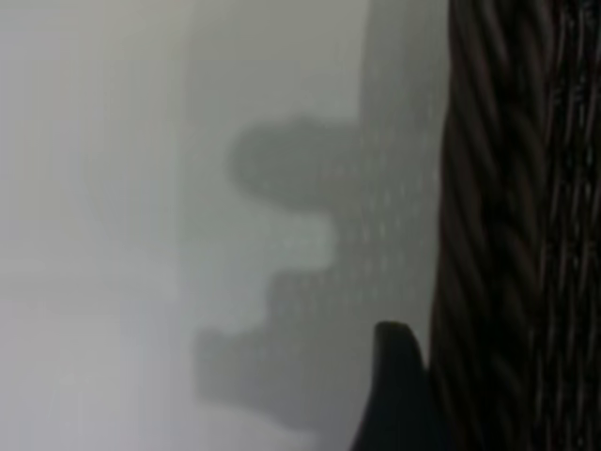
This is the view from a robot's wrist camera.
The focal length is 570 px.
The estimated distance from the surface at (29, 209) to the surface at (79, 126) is 37 mm.
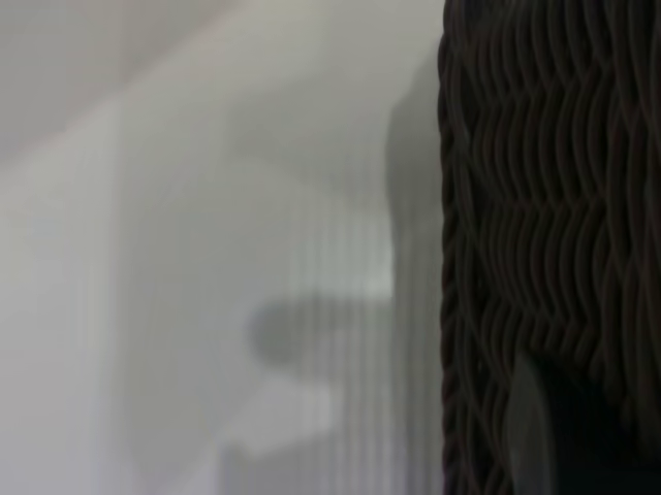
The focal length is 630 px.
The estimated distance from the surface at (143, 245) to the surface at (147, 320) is 33 mm.
